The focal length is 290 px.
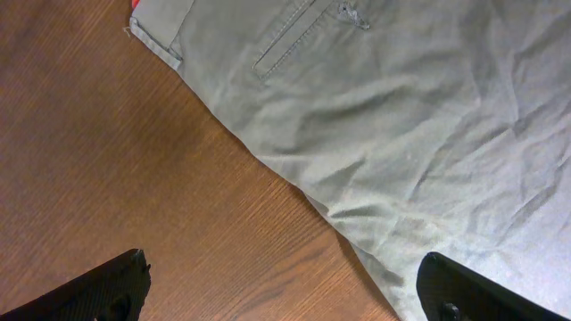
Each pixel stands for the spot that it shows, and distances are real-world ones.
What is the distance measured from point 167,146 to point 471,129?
0.238 meters

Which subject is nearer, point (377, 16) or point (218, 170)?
point (377, 16)

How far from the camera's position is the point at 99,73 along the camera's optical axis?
25.0 centimetres

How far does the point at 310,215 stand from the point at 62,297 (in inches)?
7.86

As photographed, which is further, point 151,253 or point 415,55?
point 151,253

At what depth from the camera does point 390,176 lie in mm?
212

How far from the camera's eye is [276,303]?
0.839ft

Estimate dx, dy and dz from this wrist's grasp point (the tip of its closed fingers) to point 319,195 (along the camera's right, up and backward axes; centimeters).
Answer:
(2.9, 0.7, -12.8)

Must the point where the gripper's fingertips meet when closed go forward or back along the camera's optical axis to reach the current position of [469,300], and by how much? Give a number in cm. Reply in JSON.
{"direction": "back", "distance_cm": 2.5}

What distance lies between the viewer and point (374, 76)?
0.689 ft

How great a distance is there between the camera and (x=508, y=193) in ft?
0.670

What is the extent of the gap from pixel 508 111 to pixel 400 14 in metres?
0.101

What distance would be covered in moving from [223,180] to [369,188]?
121 millimetres

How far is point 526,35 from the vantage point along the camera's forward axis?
0.193 meters

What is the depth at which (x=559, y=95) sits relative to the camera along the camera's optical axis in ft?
0.632

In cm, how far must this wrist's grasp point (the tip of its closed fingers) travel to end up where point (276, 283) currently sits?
17.6

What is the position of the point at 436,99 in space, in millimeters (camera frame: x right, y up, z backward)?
(108, 42, -203)

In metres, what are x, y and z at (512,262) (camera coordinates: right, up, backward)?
(0.170, -0.076, -0.212)

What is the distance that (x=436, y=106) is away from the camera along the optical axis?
20.3 centimetres

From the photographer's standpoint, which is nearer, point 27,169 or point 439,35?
point 439,35

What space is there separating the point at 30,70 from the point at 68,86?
3.7 cm

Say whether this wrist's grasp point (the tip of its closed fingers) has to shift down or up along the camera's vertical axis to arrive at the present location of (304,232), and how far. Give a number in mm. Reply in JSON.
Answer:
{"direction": "down", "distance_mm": 28}

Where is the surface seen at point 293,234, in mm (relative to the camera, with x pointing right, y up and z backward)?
(9, -65, -250)

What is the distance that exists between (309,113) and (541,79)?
158 mm

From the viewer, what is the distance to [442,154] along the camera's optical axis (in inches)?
8.10
